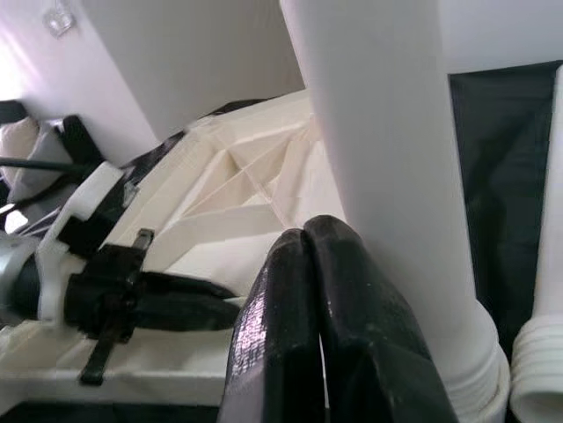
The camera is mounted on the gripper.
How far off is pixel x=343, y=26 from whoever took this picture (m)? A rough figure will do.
0.07 meters
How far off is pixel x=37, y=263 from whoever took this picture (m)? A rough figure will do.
0.20 meters
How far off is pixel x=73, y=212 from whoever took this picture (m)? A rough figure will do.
0.20 meters
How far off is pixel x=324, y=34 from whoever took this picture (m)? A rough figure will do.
0.07 meters
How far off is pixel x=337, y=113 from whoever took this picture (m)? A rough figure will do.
0.08 meters
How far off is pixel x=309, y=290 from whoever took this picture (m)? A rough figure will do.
0.07 meters
